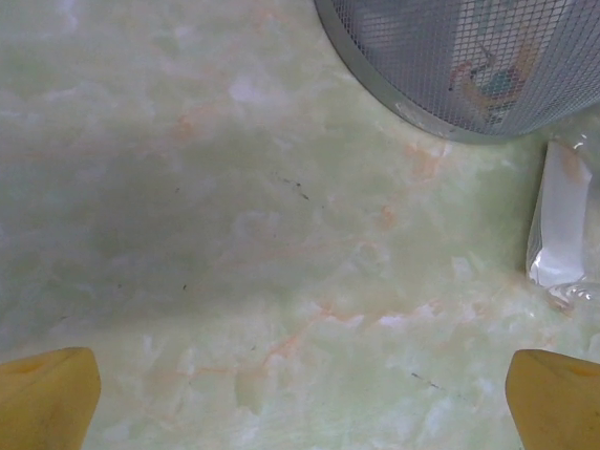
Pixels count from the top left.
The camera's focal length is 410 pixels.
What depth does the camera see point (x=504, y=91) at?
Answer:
Around 0.223 m
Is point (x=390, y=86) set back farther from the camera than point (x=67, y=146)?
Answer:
Yep
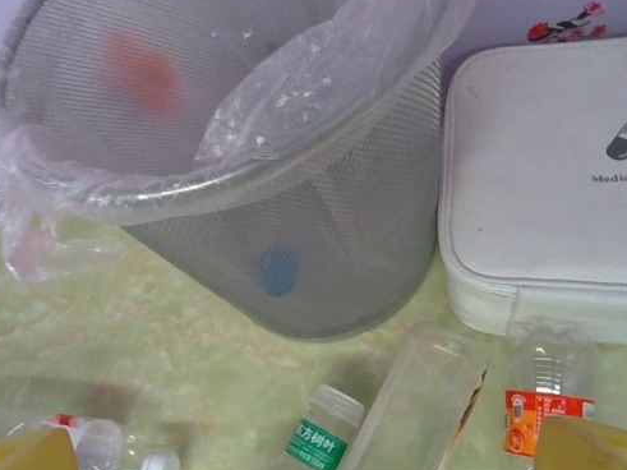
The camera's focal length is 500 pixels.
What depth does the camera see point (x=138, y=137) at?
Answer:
Around 0.376 m
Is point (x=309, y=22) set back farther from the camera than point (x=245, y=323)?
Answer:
Nope
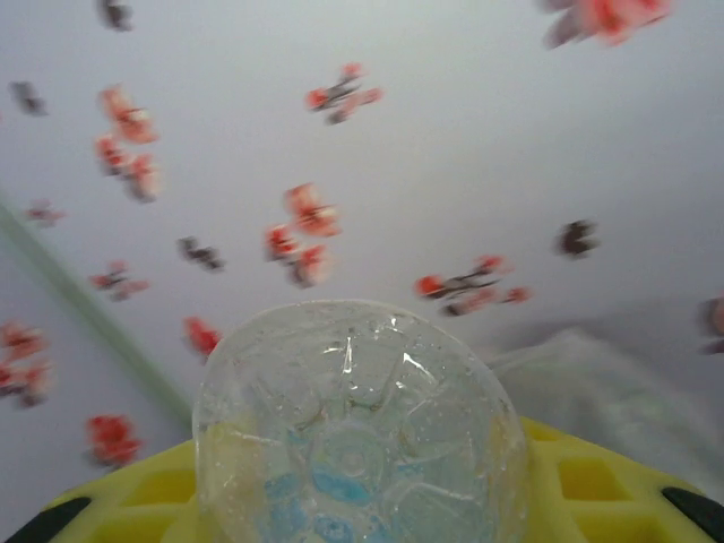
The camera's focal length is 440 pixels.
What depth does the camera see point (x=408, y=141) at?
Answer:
Around 0.413 m
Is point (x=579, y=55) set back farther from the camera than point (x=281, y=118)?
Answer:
Nope
